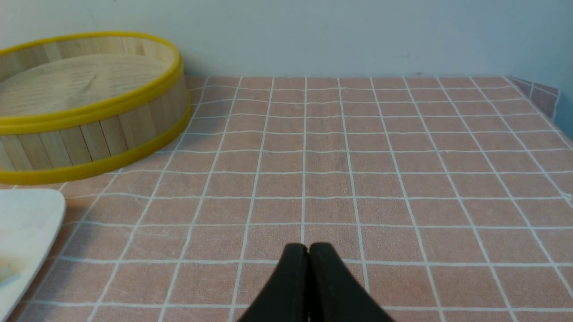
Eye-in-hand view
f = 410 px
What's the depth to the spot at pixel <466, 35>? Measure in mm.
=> 569 millimeters
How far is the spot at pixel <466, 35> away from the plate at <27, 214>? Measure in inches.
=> 22.2 inches
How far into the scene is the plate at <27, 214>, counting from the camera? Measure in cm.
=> 34.8 centimeters
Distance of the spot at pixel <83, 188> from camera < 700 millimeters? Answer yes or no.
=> yes
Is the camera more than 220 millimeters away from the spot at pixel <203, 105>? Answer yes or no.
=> yes
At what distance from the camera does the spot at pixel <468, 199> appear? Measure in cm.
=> 37.0 centimeters
